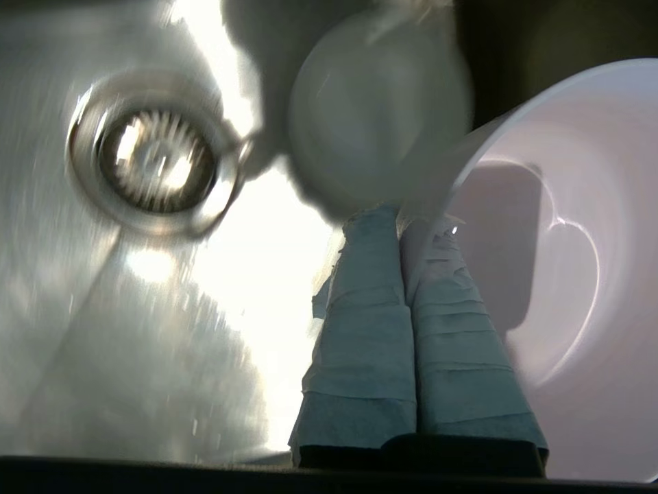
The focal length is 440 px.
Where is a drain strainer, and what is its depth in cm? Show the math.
Pixel: (154, 151)
Endpoints: (129, 226), (179, 77)
Span in pixels = √((179 - 129)² + (226 - 77)²) = 157 px
True span ≈ 11.6 cm
Depth = focal length · true span / span in pixels = 440 · 11.6 / 157 = 32.5 cm
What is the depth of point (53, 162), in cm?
31.3
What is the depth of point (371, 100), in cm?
32.4
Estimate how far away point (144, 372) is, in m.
0.35
